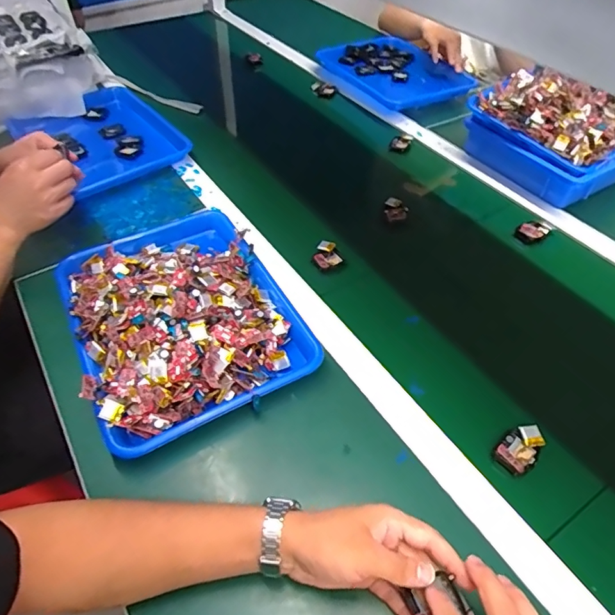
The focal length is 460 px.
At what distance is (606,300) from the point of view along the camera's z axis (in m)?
0.655

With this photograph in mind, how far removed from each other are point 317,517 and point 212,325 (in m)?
0.245

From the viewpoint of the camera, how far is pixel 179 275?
22.04 inches

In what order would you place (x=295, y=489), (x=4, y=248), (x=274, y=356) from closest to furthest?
(x=295, y=489) → (x=274, y=356) → (x=4, y=248)

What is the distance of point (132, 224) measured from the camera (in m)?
0.719

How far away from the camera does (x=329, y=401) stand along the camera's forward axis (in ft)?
1.670

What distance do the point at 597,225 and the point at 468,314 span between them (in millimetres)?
353

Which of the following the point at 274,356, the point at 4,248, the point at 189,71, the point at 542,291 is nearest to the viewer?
the point at 274,356

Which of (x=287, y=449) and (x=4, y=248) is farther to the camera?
(x=4, y=248)

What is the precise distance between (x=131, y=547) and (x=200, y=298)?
0.275m

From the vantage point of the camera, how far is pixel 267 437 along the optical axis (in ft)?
1.620

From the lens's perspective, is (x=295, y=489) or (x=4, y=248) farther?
(x=4, y=248)

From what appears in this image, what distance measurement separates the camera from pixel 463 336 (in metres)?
0.817

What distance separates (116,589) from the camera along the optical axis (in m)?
0.364

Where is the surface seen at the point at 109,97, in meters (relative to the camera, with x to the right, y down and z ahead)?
(-0.402, -0.428, 0.943)

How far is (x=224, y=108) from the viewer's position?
1477mm

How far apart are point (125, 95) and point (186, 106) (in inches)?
5.48

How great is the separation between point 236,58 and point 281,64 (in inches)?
18.42

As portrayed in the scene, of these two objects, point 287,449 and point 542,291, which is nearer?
point 287,449

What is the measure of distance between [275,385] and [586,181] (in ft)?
1.894

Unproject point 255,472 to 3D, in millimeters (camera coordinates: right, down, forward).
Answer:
(-53, 169, 477)

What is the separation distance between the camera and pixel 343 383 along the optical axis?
0.518m

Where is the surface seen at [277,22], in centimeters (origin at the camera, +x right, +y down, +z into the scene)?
(-9.3, -88.9, 144.9)
